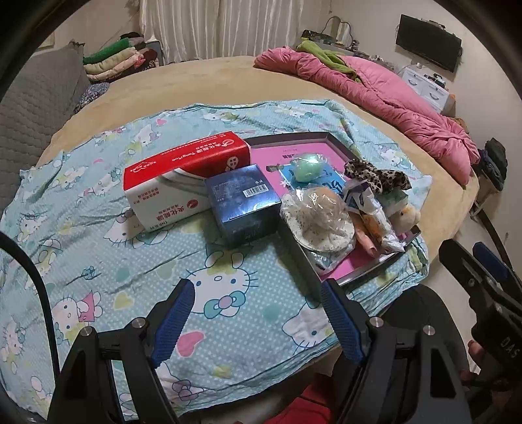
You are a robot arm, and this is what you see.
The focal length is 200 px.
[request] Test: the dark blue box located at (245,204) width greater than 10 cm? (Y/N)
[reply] N
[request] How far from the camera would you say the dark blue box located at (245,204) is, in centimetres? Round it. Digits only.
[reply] 23
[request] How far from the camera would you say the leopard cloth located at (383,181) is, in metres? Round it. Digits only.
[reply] 0.22
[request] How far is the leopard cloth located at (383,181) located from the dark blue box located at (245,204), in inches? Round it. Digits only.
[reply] 7
